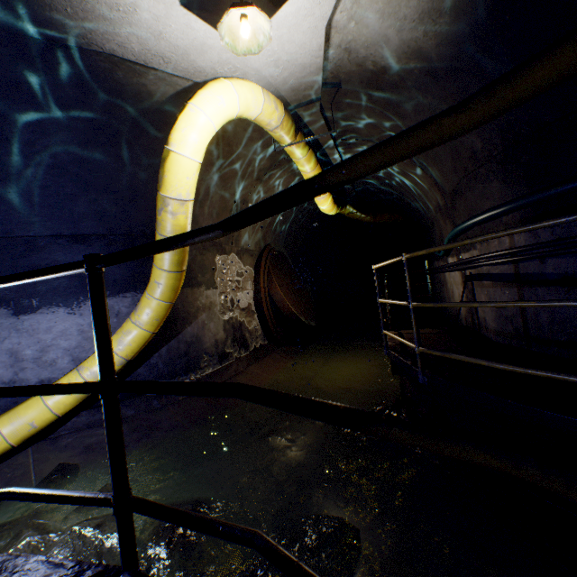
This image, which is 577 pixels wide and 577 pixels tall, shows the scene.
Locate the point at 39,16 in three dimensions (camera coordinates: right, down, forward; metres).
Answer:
(-2.24, -2.44, 2.59)

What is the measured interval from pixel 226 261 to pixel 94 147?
307 centimetres

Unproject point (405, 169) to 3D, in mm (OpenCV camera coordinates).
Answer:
(2351, -2405, 5809)

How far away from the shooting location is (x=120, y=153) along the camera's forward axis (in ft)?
13.3

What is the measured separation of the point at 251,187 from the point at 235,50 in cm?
363

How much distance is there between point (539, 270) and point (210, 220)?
198 inches

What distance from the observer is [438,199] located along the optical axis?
5.41 meters

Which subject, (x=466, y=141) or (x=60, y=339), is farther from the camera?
(x=60, y=339)

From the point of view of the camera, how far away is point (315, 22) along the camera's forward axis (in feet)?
9.86

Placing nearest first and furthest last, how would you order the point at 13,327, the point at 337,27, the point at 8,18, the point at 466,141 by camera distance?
the point at 8,18, the point at 337,27, the point at 466,141, the point at 13,327

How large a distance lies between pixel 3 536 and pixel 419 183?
746cm

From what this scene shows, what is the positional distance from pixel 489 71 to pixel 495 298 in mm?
2543

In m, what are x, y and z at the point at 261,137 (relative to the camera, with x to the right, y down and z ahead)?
(-0.49, -2.66, 5.09)

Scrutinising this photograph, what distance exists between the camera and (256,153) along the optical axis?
5.44m

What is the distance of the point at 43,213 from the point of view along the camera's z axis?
3.96 meters

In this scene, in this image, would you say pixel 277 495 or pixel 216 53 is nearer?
pixel 277 495

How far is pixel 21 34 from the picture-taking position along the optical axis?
2729 mm

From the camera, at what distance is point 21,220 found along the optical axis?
3.88 meters

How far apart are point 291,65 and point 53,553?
16.8ft

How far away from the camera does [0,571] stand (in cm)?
121

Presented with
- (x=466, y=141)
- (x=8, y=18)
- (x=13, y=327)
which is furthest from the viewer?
(x=13, y=327)

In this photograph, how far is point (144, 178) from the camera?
4.38 m

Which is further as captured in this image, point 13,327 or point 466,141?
point 13,327
